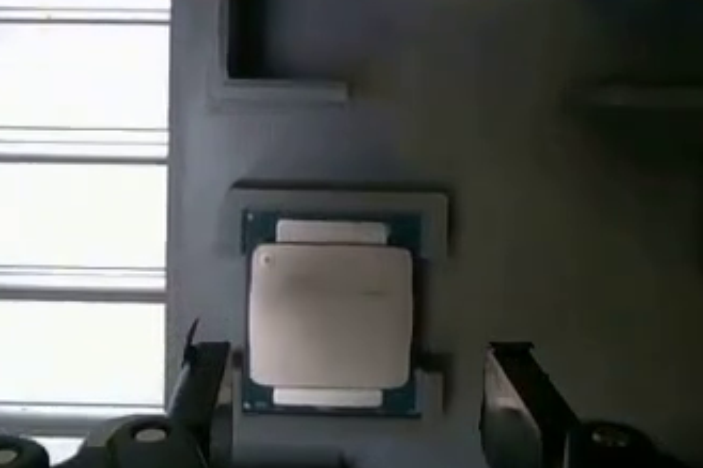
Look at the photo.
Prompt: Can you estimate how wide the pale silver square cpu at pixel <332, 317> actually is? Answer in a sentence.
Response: In reality, the pale silver square cpu at pixel <332, 317> is 4.2 cm wide.

